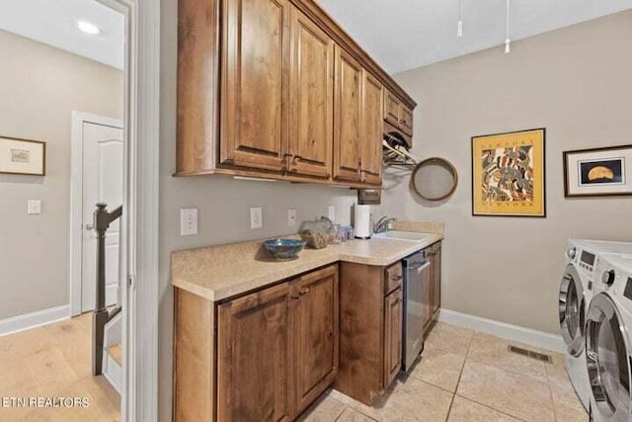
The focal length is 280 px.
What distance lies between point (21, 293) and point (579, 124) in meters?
5.11

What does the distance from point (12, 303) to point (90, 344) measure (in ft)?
3.00

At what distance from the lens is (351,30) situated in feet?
7.64

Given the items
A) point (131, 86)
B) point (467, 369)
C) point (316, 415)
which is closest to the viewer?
point (131, 86)

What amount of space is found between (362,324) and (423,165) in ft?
6.54

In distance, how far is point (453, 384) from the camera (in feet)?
6.20

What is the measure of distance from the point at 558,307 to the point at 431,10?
2.59m

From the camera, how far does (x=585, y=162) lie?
2229mm

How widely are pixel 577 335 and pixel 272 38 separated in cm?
256

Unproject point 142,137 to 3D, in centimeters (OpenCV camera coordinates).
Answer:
(-76, -32, 121)

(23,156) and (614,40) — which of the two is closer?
(614,40)

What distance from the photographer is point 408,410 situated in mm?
1656

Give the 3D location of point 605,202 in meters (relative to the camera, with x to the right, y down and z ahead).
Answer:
(2.27, -0.07, 2.17)

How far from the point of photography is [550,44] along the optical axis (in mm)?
2371

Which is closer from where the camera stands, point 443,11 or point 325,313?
point 325,313

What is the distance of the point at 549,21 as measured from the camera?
2.23 m

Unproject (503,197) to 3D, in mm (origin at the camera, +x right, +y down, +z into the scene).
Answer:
(1756, -130, 2592)

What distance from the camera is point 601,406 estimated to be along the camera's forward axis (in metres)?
1.34

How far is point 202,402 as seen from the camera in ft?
3.68

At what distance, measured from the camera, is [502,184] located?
260 cm

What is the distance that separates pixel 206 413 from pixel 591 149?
10.3 ft

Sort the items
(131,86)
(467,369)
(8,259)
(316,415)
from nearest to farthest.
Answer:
(131,86)
(316,415)
(467,369)
(8,259)

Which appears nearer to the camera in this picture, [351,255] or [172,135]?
[172,135]
